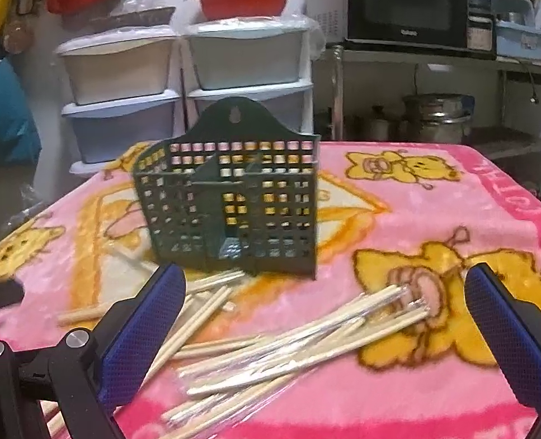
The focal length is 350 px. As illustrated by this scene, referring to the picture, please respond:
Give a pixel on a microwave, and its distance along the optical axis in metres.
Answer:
[408, 3], 0.764 metres

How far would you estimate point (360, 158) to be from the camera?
639 mm

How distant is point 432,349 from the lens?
0.225 meters

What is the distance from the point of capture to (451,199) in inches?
17.71

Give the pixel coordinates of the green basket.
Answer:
(229, 196)

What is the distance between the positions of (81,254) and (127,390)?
36.6 cm

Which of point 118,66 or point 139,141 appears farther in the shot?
point 139,141

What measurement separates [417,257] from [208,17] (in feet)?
2.823

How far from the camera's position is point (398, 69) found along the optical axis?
125.7cm

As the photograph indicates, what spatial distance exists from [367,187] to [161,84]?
62.9 centimetres

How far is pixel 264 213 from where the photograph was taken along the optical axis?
0.305 meters

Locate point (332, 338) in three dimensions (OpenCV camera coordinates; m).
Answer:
(0.044, 0.092, 0.249)

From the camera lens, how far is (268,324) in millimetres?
275

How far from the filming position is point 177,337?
25.2cm

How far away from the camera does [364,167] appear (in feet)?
1.943

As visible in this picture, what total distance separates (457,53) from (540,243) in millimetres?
868

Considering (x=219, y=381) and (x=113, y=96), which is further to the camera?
(x=113, y=96)

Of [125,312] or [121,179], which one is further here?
[121,179]

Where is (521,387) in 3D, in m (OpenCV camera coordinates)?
(0.058, 0.045, 0.061)
